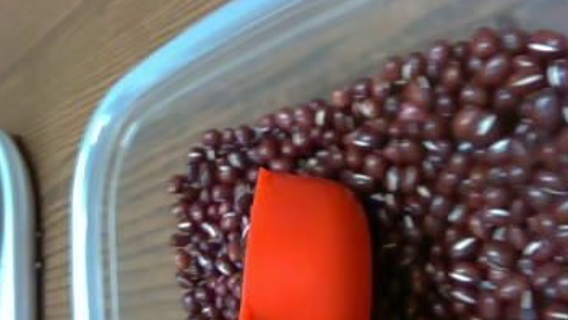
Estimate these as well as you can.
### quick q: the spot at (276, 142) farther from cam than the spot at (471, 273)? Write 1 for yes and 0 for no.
1

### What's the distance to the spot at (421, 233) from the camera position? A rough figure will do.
about 14 centimetres

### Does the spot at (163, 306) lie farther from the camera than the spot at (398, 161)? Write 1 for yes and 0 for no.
1

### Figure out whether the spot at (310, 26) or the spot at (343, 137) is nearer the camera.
the spot at (310, 26)

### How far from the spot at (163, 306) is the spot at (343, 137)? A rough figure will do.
about 14 centimetres

